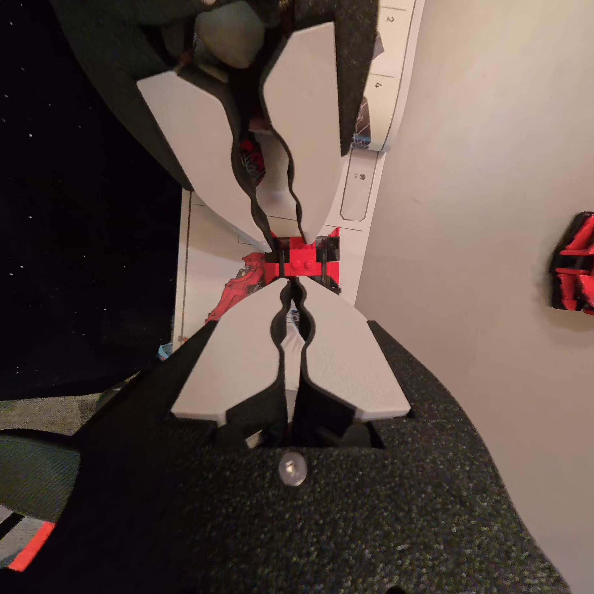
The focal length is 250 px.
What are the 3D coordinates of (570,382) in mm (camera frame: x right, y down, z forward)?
(203, 64, 185)

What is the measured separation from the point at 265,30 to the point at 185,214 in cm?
10.6

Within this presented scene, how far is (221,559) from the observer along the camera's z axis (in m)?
0.039

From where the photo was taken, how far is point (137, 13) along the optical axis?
0.069 meters

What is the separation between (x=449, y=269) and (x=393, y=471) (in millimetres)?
157

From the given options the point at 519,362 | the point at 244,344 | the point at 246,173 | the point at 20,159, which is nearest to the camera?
the point at 244,344

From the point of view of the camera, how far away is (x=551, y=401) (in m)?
0.189

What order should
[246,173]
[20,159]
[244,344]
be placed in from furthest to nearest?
[20,159]
[246,173]
[244,344]

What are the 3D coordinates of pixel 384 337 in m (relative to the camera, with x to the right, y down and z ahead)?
(0.031, 0.015, 0.088)

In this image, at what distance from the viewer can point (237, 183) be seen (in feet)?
0.368

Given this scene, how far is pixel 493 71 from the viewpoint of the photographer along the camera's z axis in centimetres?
14.6

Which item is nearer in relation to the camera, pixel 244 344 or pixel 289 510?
pixel 289 510

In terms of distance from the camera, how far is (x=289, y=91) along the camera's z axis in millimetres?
88

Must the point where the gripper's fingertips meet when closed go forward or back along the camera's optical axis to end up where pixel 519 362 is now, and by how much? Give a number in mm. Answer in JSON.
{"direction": "forward", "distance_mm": 39}

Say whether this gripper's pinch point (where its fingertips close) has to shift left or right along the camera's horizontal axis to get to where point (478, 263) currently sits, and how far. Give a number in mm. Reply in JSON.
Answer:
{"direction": "right", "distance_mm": 125}

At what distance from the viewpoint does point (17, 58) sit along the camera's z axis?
138 millimetres

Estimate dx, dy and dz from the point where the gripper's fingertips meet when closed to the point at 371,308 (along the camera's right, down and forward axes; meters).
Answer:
(0.055, 0.017, 0.033)

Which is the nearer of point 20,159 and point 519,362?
point 20,159

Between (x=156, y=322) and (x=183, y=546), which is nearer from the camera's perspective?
(x=183, y=546)

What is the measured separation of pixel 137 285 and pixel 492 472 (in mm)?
213

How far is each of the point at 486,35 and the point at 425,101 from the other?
0.148 feet

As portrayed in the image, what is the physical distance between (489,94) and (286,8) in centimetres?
13.8

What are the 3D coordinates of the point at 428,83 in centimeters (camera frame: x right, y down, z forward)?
(7.8, -12.6, 14.8)

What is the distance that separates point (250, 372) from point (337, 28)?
0.357ft

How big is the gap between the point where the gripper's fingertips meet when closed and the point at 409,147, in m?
0.112

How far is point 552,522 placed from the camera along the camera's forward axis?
0.692 ft

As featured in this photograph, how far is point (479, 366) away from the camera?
184mm
